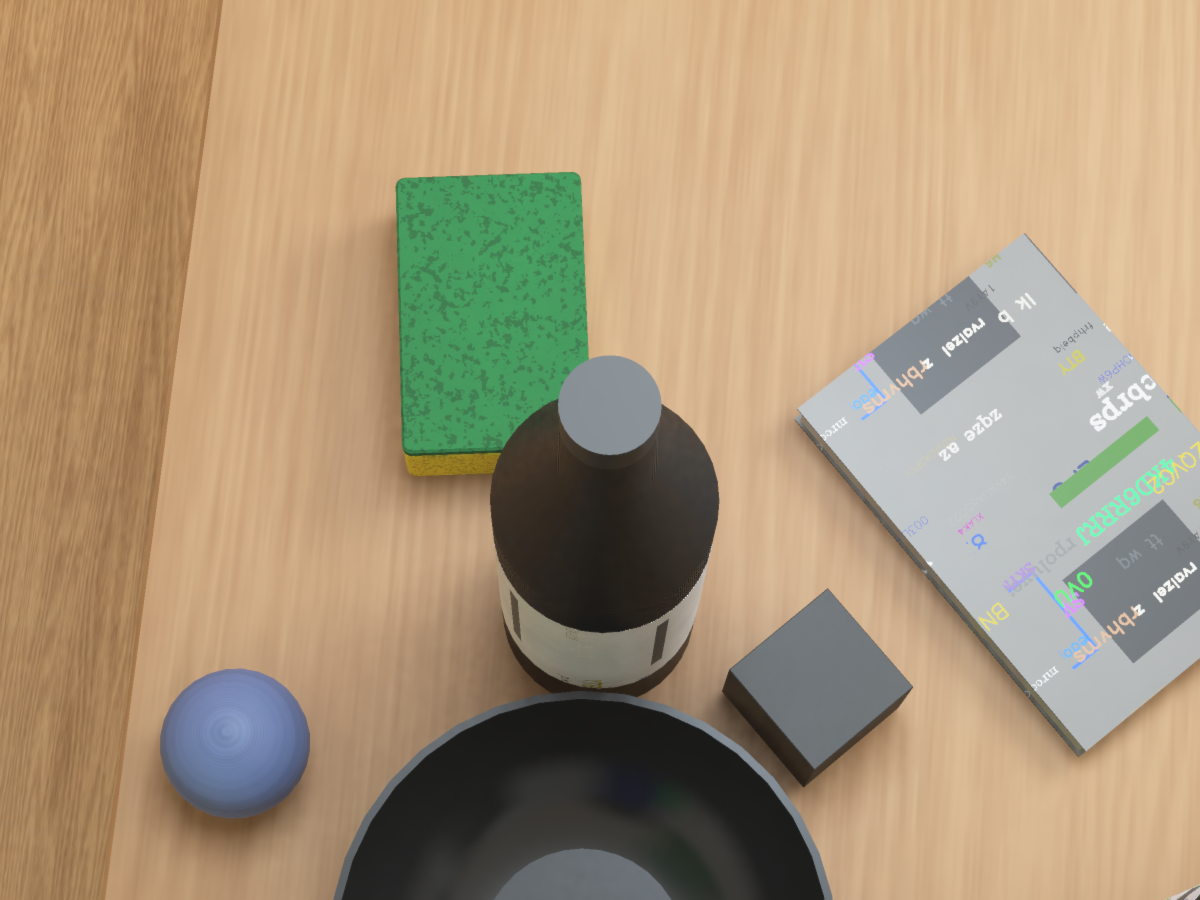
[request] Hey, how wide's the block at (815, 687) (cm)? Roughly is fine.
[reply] 6 cm
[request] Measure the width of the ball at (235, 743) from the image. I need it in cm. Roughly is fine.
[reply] 6 cm
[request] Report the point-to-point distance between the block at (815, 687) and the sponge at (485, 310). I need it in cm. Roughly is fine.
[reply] 20 cm
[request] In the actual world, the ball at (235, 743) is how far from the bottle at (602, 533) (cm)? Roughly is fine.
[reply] 22 cm
